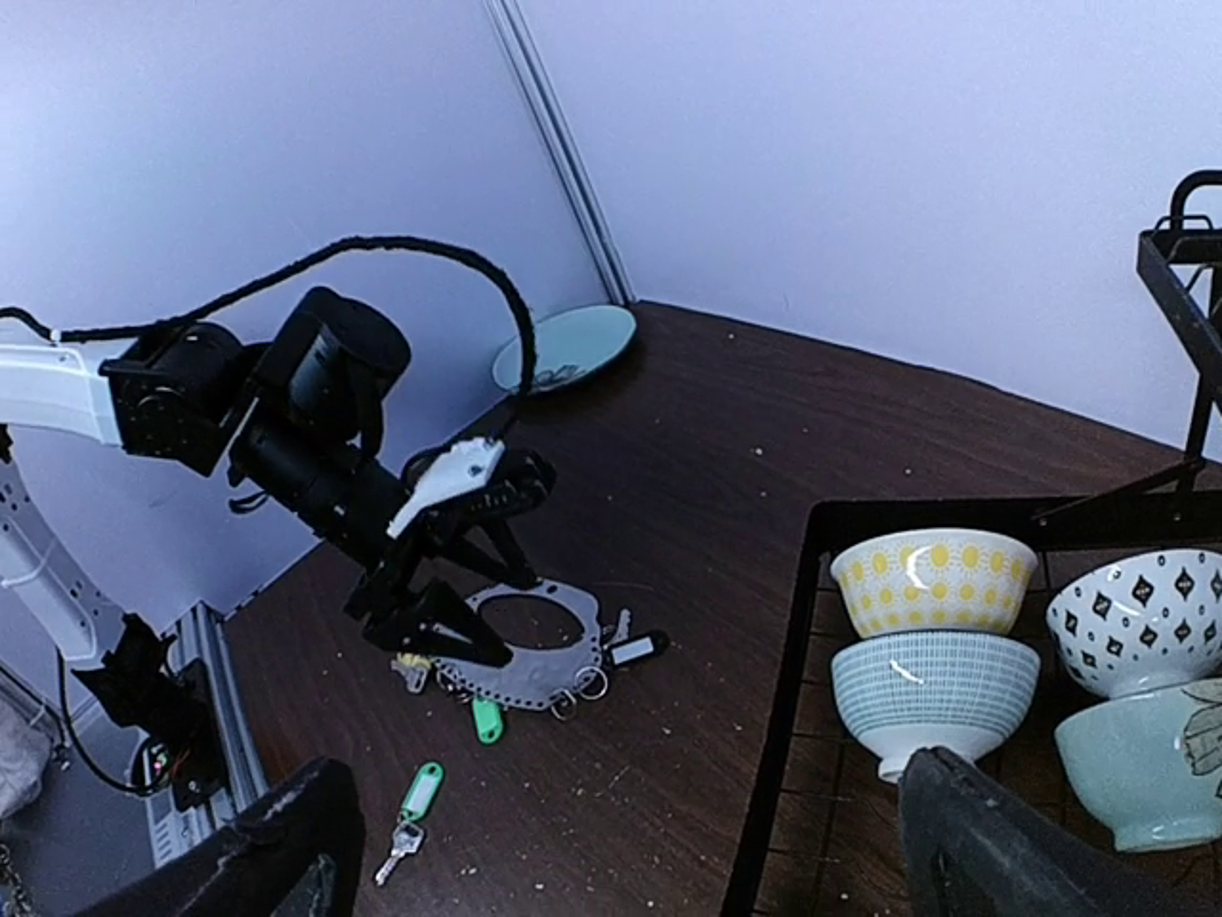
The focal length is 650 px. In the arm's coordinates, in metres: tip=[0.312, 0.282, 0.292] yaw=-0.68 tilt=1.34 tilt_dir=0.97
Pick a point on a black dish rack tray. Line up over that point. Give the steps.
Black dish rack tray: pixel (821, 851)
Going straight down, the gripper lands: below the picture
Offset right in the picture ≈ 0.021 m
Offset up in the picture ≈ 0.066 m
Picture right, in the arm's axes = (cos(yaw), sin(yaw)) = (cos(-0.68), sin(-0.68)) = (0.778, -0.629)
Picture up, in the arm's axes = (-sin(yaw), cos(yaw)) = (0.629, 0.778)
Move = offset right × picture right + offset up × picture up = 0.021 × (0.778, -0.629) + 0.066 × (0.629, 0.778) = (0.058, 0.038) m
Target = tip + move = (0.312, 0.282) + (0.058, 0.038) = (0.370, 0.320) m
Distance to move = √(0.058² + 0.038²) = 0.069 m
Already lined up (within 0.02 m)? 0.069 ≥ 0.02, so no
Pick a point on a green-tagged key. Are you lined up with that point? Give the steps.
Green-tagged key: pixel (430, 774)
Going straight down, the gripper lands: below the picture
Offset right in the picture ≈ -0.242 m
Offset up in the picture ≈ 0.156 m
Picture right, in the arm's axes = (cos(yaw), sin(yaw)) = (cos(-0.68), sin(-0.68)) = (0.778, -0.629)
Picture up, in the arm's axes = (-sin(yaw), cos(yaw)) = (0.629, 0.778)
Move = offset right × picture right + offset up × picture up = -0.242 × (0.778, -0.629) + 0.156 × (0.629, 0.778) = (-0.090, 0.274) m
Target = tip + move = (0.312, 0.282) + (-0.090, 0.274) = (0.222, 0.556) m
Distance to move = √((-0.090)² + 0.274²) = 0.288 m
Lined up (within 0.02 m)? 0.288 ≥ 0.02, so no
